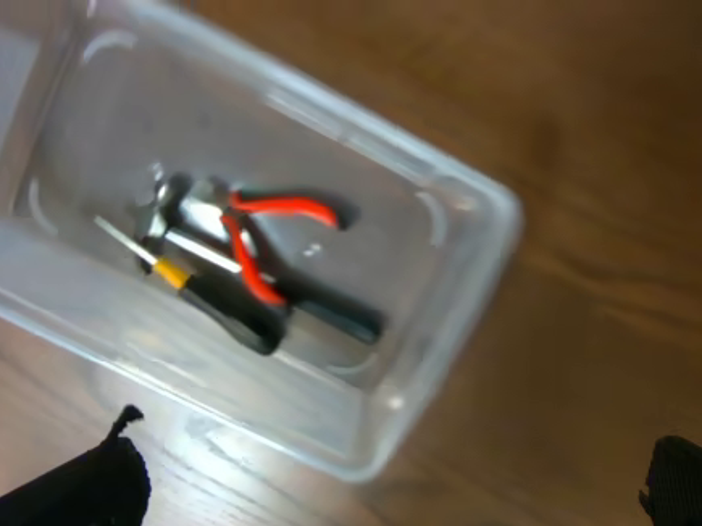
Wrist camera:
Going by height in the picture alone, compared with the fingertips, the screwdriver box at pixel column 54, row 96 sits higher.
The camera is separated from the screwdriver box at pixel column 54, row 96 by 363 mm.
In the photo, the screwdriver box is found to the left of the gripper.
